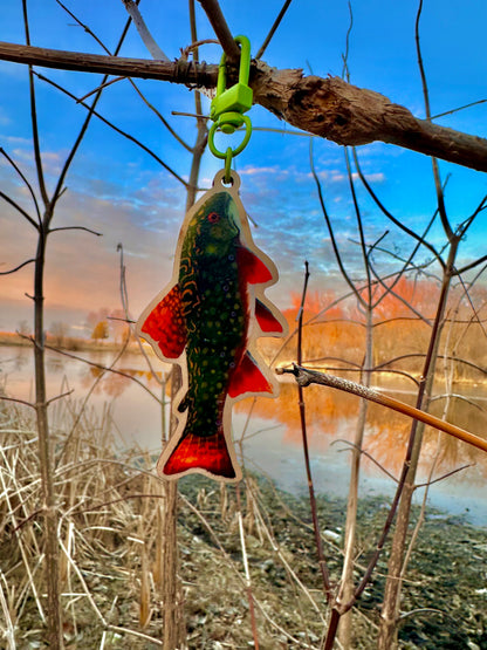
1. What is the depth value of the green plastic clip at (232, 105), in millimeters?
Roughly 179 millimeters
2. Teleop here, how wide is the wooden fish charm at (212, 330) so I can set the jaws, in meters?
Roughly 0.036 meters
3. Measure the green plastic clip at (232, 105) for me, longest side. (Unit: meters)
Roughly 0.037 meters
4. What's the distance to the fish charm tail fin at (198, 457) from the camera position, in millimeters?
Roughly 175 millimeters
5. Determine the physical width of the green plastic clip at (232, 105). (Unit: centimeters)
Roughly 1.0 centimeters
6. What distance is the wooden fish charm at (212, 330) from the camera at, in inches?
Roughly 6.9 inches
